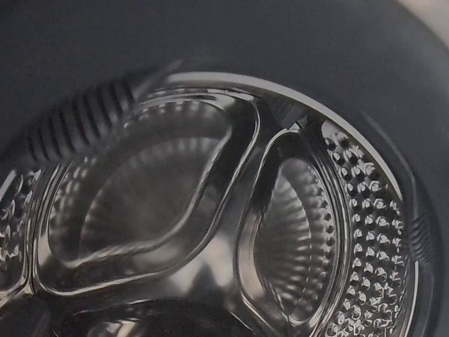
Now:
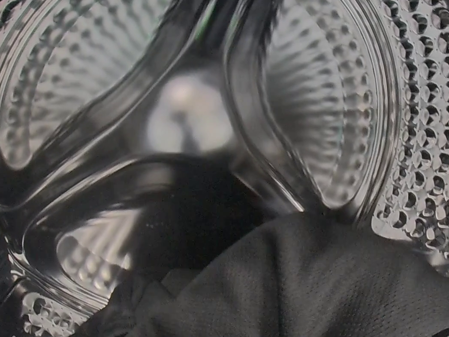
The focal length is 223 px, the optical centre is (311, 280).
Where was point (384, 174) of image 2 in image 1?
[331, 304]
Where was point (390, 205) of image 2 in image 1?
[333, 327]
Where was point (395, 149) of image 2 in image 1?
[339, 289]
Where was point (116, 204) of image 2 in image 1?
[146, 313]
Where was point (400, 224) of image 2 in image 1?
out of view
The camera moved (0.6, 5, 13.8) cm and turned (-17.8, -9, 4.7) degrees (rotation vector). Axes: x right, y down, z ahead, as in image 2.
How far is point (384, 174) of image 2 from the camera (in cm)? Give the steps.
Same point in image 1: (331, 304)
Lens distortion: too large to triangulate
Depth by eye ≈ 26.8 cm
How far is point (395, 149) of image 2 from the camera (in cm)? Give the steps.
Same point in image 1: (339, 289)
Lens distortion: too large to triangulate
Depth by eye ≈ 24.6 cm
